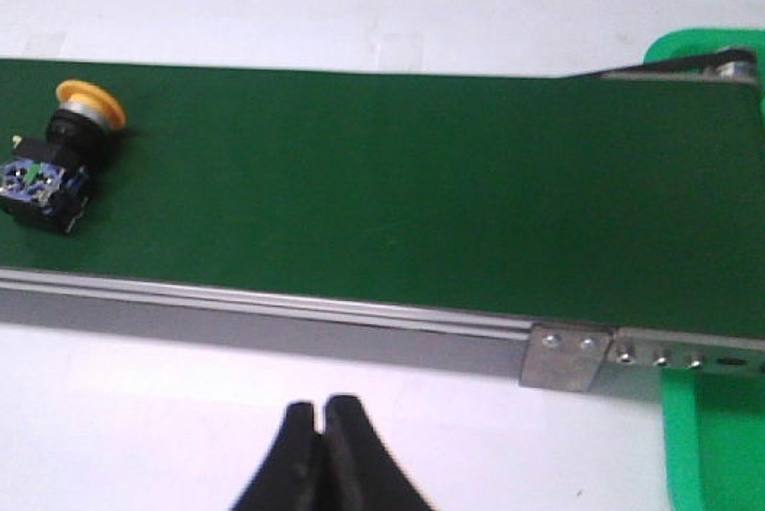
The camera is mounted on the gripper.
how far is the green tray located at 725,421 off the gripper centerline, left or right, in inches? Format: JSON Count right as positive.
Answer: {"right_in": 8}
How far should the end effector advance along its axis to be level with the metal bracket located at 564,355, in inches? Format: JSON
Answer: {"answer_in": 8}
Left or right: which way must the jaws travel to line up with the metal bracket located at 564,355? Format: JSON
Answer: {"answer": "right"}
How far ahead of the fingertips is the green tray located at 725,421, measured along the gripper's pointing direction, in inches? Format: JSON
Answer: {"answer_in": 8}
